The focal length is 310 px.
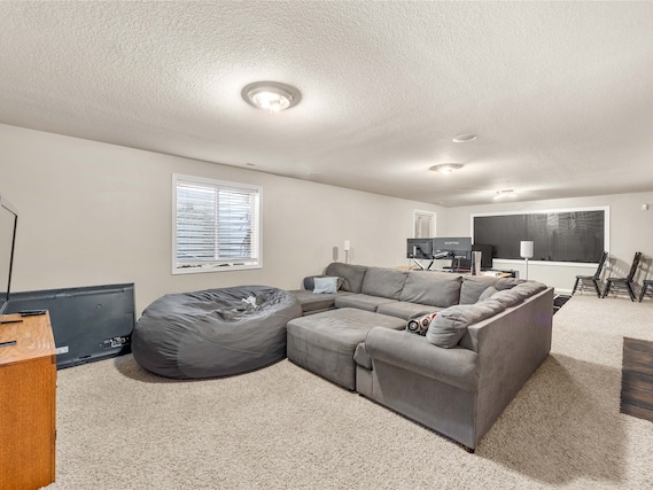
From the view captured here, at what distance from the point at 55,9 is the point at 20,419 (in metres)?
1.85

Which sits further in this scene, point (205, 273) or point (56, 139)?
point (205, 273)

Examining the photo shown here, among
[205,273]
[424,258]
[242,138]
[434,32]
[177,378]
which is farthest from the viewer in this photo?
[424,258]

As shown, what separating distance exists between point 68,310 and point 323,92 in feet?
10.8

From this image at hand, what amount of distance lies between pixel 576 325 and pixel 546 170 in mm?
2410

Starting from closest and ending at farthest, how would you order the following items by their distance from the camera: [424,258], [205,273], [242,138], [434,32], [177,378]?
1. [434,32]
2. [177,378]
3. [242,138]
4. [205,273]
5. [424,258]

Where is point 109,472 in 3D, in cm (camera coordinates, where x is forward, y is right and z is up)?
(177, -119, -125)

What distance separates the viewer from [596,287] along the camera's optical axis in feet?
21.5

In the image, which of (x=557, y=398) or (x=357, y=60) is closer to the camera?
(x=357, y=60)

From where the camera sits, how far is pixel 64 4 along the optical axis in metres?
1.54

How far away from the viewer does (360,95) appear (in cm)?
236

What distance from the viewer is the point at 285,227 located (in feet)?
17.3

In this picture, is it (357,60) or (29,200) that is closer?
(357,60)

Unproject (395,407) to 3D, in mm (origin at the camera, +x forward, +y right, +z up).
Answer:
(2298, 519, -1215)

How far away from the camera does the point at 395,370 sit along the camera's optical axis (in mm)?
2293

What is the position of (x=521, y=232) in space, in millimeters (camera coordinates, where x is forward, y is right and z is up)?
(8007, 5191, 339)

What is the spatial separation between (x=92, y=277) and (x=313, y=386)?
2.74m

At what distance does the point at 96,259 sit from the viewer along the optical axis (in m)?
3.58

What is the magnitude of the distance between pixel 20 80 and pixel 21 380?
84.9 inches

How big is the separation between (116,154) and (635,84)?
15.9 ft

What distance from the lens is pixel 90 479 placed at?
5.67 feet

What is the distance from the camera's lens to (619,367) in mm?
3012

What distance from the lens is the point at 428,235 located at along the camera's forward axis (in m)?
8.83
